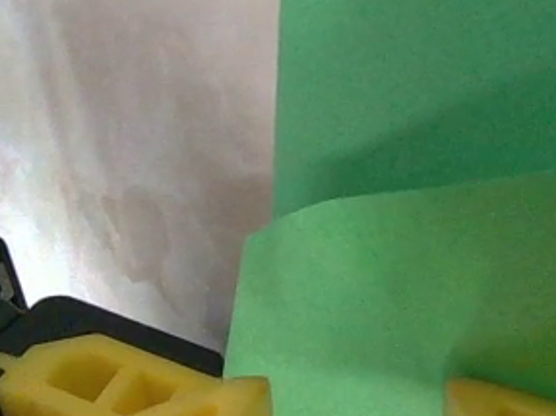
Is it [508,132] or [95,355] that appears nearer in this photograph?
[508,132]

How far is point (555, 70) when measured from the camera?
2.99 inches

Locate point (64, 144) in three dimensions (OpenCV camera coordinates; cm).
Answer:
(-6.1, -1.9, 22.6)

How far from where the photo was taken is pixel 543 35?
3.00 inches

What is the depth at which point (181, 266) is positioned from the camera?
0.17m

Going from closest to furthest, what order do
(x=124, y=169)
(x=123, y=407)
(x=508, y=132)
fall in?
(x=508, y=132), (x=123, y=407), (x=124, y=169)

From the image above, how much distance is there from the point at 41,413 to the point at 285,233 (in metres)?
0.06

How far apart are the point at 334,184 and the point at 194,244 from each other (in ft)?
0.21

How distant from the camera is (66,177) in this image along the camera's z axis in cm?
23.0

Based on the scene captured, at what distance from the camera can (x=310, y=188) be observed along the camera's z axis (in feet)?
0.37

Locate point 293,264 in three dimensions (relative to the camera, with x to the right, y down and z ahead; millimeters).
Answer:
(2, 7, 105)

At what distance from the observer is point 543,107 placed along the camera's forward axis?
7.8cm

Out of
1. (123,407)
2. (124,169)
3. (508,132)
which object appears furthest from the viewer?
(124,169)

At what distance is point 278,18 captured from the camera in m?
0.12

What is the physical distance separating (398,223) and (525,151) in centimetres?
1.8

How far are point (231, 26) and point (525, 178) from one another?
0.237 ft

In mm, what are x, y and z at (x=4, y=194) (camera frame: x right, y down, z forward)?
(-103, -6, 302)

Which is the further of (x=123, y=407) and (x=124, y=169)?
(x=124, y=169)

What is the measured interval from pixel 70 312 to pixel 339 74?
7.6 cm

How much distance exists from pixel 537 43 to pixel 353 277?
0.04m

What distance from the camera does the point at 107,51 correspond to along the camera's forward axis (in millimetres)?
185

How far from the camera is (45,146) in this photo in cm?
24.3
